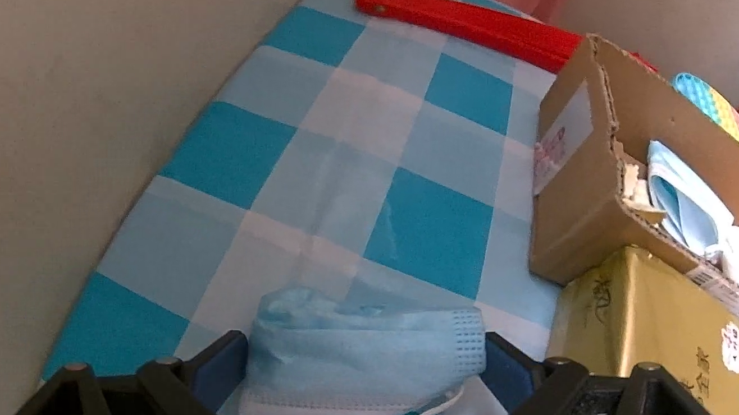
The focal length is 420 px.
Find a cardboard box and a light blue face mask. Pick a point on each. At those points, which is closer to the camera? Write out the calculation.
Cardboard box: pixel (603, 109), depth ≈ 16.2 cm
Light blue face mask: pixel (326, 364), depth ≈ 12.3 cm
Comparison: 12.3 < 16.2
Answer: light blue face mask
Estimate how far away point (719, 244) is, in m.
0.188
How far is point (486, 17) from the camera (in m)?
0.282
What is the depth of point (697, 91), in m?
0.339
